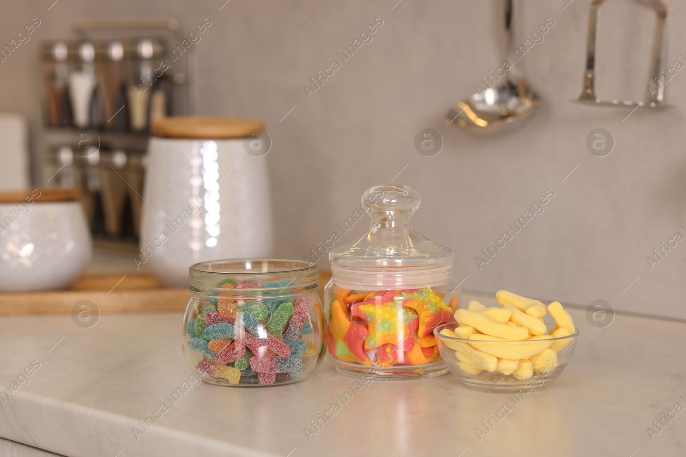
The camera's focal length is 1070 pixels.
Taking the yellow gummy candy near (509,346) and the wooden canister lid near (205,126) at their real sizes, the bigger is the wooden canister lid.
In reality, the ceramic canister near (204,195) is 14.3 cm wide.
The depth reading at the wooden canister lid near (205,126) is 116.6 cm.
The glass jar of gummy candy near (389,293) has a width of 11.0 cm.
